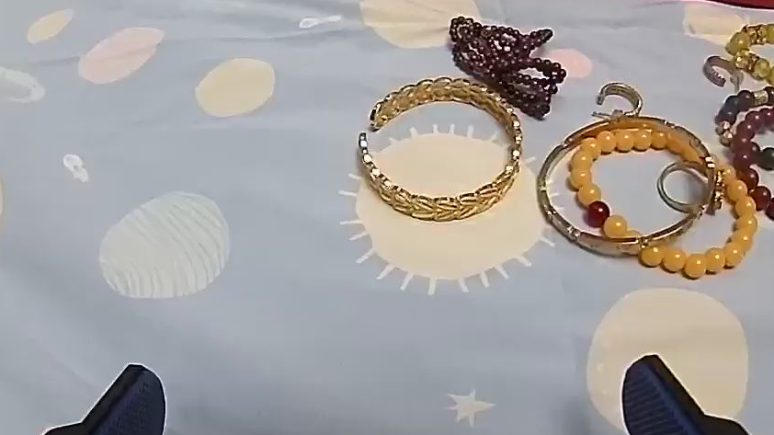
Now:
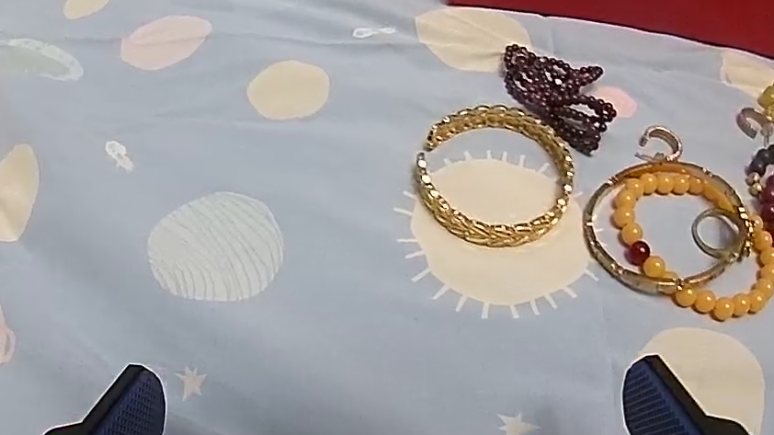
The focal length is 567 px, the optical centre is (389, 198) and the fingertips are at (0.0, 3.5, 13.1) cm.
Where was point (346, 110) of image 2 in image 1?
[291, 101]
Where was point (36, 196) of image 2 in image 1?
[0, 215]
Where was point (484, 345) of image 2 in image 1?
[432, 322]
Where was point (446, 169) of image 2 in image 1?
[391, 147]
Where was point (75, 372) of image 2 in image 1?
[42, 379]
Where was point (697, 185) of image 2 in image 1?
[660, 139]
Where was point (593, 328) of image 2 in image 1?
[550, 297]
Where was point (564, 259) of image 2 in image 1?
[517, 227]
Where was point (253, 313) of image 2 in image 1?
[201, 308]
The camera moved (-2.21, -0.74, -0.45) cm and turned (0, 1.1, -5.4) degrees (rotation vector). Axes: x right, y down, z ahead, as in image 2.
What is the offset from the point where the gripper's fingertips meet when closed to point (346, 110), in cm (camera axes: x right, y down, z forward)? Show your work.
Same point in image 1: (291, 101)
Lens distortion: small
Without the rotation = (291, 101) rotated by (0, -1.1, 5.4) degrees = (289, 91)
Shift in x = 289 - 346 = -57 px
Pixels from centre = 289 - 389 = -100 px
Depth = (focal length * move right - pixels from centre * move ahead) / shift = (567 * (-2.21) - (-100) * (-0.45)) / (-57) = (-1253.07 - 45) / (-57) = -1298.07 / (-57) = 22.8 cm
Right of the camera = (x - centre x) * depth / focal length = (346 - 389) * 22.8 / 567 = -1.7 cm
Down from the camera = (y - centre y) * depth / focal length = (110 - 198) * 22.8 / 567 = -3.5 cm
Offset = (right, down, depth) - fingertips = (-1.7, -3.5, 22.8) - (0.0, 3.5, 13.1) = (-1.7, -7.0, 9.7) cm
Is that point where the fingertips would close? no
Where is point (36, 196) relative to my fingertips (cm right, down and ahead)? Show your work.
Same point in image 1: (0, 215)
Lens distortion: too large to triangulate
Estimated depth: about 19.6 cm
Right of the camera: about -14.2 cm
Down from the camera: about -0.1 cm
Offset = (right, down, depth) - fingertips = (-14.2, -0.1, 19.6) - (0.0, 3.5, 13.1) = (-14.2, -3.6, 6.5) cm
Is that point where the fingertips would close? no
